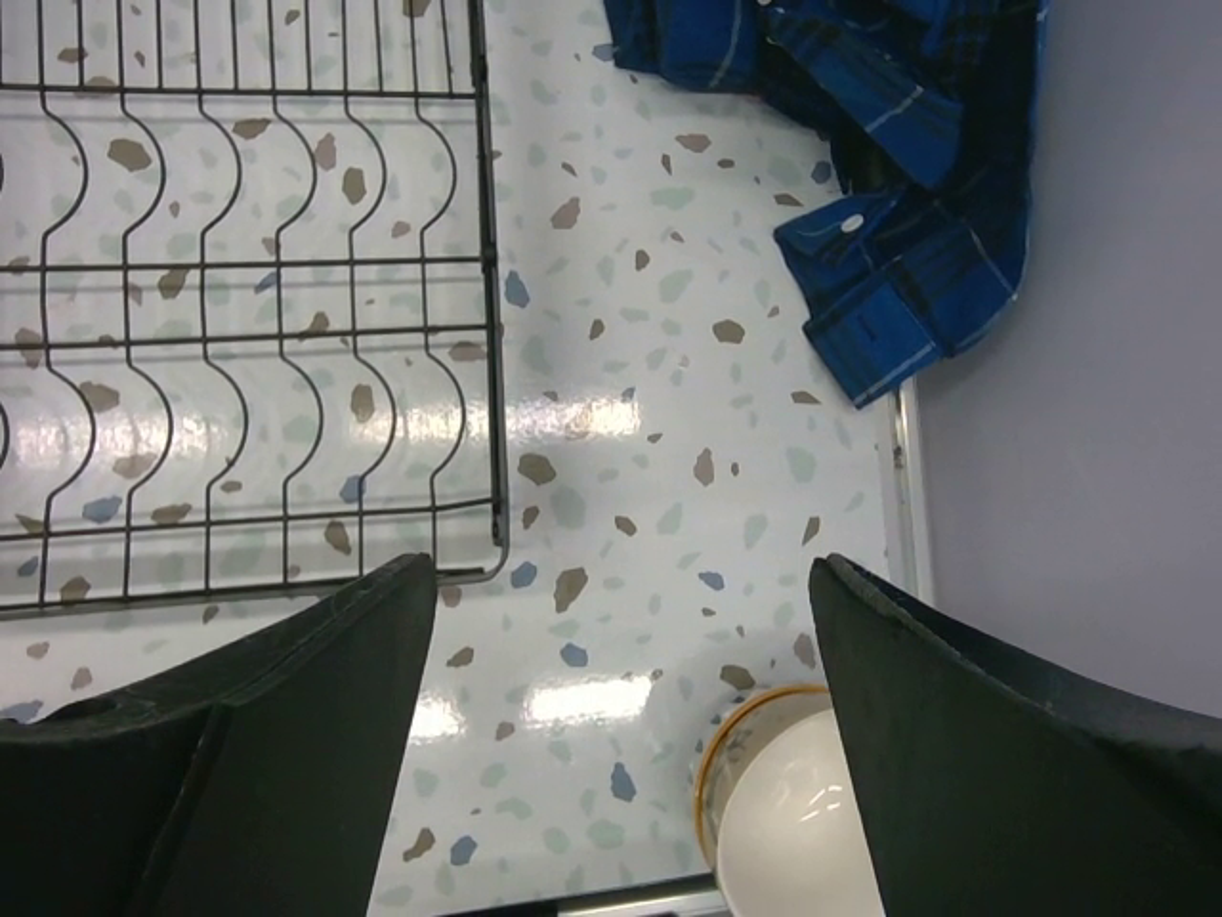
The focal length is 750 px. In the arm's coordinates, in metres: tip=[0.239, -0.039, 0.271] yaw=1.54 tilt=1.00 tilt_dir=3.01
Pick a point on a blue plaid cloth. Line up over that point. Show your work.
Blue plaid cloth: at (919, 86)
Where the gripper would land: (546, 558)
Gap right in the picture ≈ 0.151 m
Gap up in the picture ≈ 0.203 m
Picture right, in the arm's axes = (cos(yaw), sin(yaw)) = (cos(1.54), sin(1.54)) = (0.031, 1.000)
Picture up, in the arm's axes = (-sin(yaw), cos(yaw)) = (-1.000, 0.031)
Move = gap right × picture right + gap up × picture up = 0.151 × (0.031, 1.000) + 0.203 × (-1.000, 0.031) = (-0.198, 0.157) m
Goal = tip + move = (0.239, -0.039) + (-0.198, 0.157) = (0.041, 0.118) m
Distance to move = √((-0.198)² + 0.157²) = 0.253 m
Lined up to begin with (within 0.02 m)? 0.253 ≥ 0.02, so no
